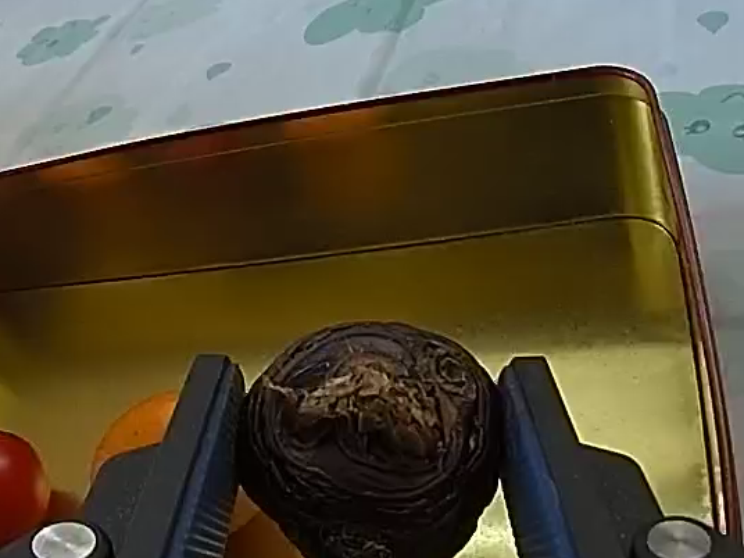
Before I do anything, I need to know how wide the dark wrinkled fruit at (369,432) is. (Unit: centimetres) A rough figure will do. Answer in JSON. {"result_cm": 4}
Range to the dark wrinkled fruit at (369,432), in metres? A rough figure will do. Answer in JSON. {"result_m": 0.10}
